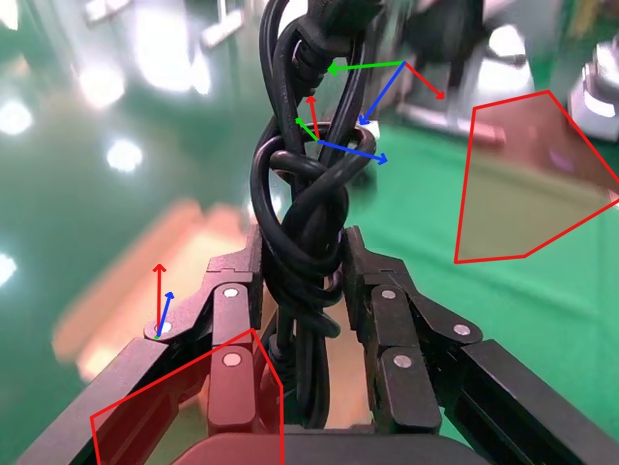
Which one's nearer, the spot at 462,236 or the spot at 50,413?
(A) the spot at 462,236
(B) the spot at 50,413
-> (B)
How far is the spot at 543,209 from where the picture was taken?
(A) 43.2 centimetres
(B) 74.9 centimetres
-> (B)
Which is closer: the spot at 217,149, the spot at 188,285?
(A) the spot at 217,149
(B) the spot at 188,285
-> (B)
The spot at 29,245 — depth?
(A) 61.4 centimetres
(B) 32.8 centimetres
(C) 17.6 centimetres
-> (A)
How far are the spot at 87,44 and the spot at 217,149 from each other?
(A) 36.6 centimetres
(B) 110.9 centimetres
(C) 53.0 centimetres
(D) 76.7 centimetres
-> (C)
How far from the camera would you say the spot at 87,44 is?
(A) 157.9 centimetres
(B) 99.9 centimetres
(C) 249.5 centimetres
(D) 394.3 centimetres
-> (B)
